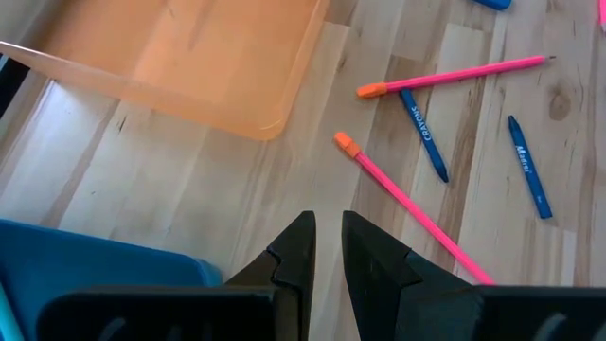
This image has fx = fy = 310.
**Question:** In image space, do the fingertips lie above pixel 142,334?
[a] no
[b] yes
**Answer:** b

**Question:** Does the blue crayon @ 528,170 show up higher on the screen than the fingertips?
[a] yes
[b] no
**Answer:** a

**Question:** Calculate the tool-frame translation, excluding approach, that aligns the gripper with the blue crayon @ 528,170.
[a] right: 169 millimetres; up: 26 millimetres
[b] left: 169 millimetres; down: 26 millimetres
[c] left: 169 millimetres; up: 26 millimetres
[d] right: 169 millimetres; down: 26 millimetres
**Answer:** d

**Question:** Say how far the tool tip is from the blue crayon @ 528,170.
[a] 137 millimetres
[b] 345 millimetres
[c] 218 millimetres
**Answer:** c

